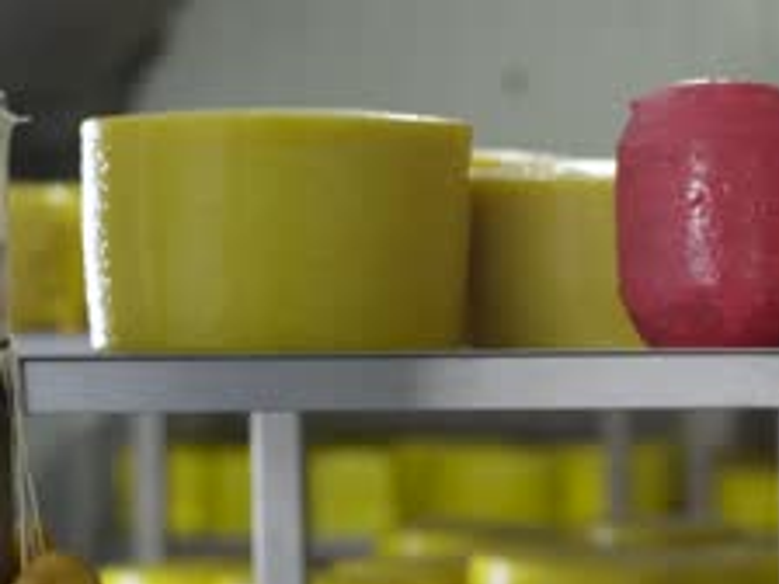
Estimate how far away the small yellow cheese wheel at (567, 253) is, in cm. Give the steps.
Opposite edges: (556, 157), (556, 348)
Real size ≈ 13.8 cm
Size in the image = 348 - 157 = 191 px
Focal length ≈ 4530 px
Distance = focal length · real size / size in the image = 4530 · 13.8 / 191 = 327.3 cm
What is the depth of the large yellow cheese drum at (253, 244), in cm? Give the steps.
Opposite edges: (80, 227), (469, 227)
Real size ≈ 26.5 cm
Size in the image = 469 - 80 = 389 px
Distance = focal length · real size / size in the image = 4530 · 26.5 / 389 = 308.6 cm
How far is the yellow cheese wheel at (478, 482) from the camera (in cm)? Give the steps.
Opposite edges: (400, 475), (557, 485)
Real size ≈ 28.4 cm
Size in the image = √((557 - 400)² + (485 - 475)²) = 157 px
Distance = focal length · real size / size in the image = 4530 · 28.4 / 157 = 819.4 cm
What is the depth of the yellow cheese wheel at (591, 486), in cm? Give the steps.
Opposite edges: (557, 483), (673, 483)
Real size ≈ 21.1 cm
Size in the image = 673 - 557 = 116 px
Distance = focal length · real size / size in the image = 4530 · 21.1 / 116 = 824.0 cm
